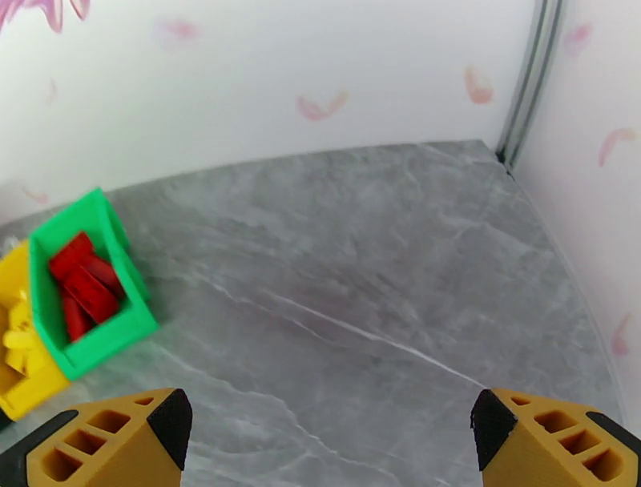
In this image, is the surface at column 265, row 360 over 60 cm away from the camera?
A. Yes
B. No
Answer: B. No
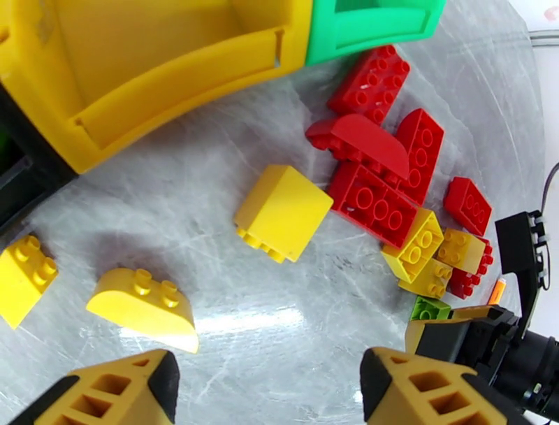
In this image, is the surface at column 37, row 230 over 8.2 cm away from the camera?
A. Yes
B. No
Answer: A. Yes
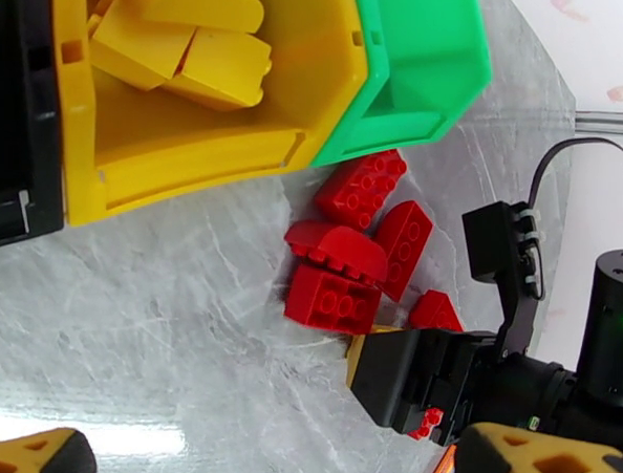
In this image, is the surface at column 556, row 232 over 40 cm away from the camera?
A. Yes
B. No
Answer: A. Yes
